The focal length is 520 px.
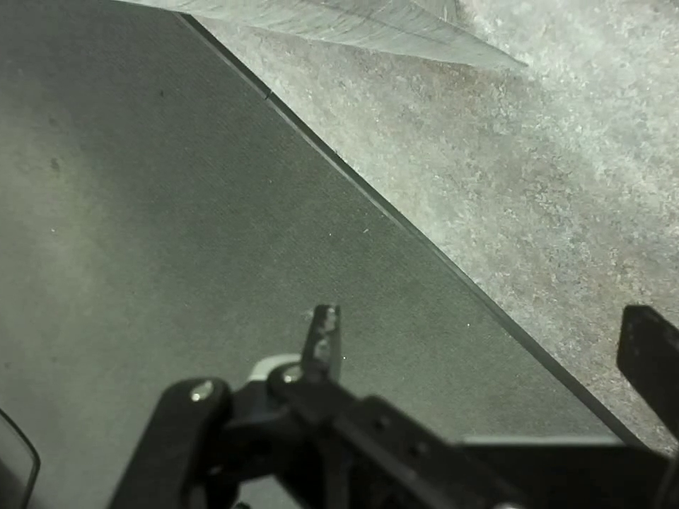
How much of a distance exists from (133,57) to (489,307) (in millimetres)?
1453

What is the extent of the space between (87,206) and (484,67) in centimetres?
162.9

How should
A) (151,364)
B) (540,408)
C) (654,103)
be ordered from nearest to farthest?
1. (654,103)
2. (540,408)
3. (151,364)

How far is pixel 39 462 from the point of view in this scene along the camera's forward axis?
2.794m

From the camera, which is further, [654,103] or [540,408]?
[540,408]

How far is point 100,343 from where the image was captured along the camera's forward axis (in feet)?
7.643

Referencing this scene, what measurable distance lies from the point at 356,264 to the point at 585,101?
807 mm

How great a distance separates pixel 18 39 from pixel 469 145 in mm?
1777

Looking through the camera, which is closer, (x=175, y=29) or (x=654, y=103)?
(x=654, y=103)

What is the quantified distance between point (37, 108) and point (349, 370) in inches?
62.72

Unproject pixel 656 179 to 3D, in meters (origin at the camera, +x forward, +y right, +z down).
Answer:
(1.210, 0.768, -0.183)

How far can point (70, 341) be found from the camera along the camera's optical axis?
7.945 feet

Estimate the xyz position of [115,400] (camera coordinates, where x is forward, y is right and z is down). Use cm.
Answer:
(238.2, -99.0, 65.0)

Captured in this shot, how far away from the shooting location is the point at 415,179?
4.908 feet

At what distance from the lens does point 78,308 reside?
2.332m

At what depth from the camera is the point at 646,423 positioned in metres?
1.419

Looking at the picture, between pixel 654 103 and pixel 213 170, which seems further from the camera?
pixel 213 170

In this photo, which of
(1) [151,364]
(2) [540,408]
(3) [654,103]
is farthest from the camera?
(1) [151,364]

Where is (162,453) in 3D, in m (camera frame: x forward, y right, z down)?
(0.093, -0.031, 0.035)

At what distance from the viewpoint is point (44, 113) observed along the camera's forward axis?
2107 mm

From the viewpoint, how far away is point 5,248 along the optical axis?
96.81 inches

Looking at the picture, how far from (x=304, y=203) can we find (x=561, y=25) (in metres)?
0.887

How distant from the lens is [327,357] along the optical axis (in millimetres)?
127
